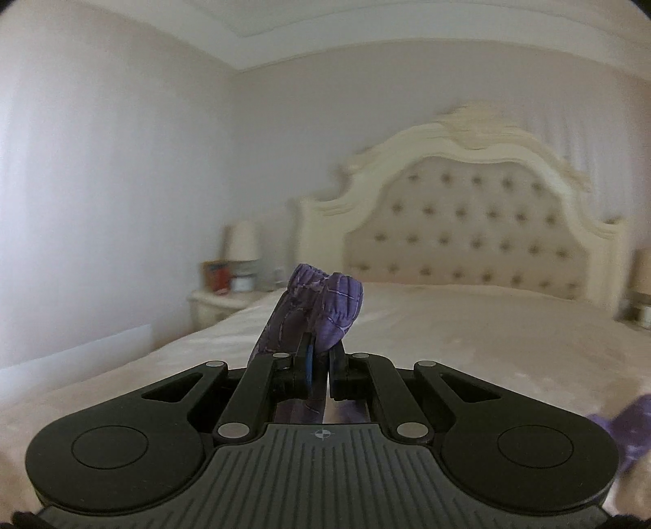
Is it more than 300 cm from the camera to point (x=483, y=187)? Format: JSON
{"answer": false}
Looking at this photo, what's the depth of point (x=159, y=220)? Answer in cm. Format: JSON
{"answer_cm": 137.1}
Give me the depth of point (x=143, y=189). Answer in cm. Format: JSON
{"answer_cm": 125.5}
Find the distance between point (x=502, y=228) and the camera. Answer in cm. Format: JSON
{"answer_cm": 120.7}
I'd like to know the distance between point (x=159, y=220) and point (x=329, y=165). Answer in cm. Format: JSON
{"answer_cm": 94.4}
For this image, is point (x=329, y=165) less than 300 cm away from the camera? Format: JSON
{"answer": true}
